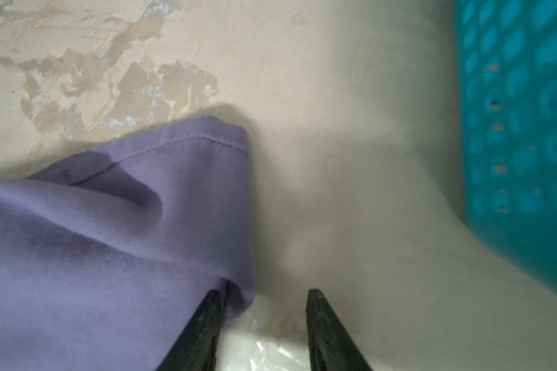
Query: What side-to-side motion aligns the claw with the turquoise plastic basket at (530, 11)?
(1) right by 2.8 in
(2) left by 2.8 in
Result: 1
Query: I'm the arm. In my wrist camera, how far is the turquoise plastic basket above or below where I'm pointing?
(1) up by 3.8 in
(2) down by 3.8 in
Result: 1
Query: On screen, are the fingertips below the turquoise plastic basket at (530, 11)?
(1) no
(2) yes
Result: 2
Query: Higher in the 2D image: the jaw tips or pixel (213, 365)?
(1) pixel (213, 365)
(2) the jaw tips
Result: 2
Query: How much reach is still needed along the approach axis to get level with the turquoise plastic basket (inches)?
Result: 0.5 in
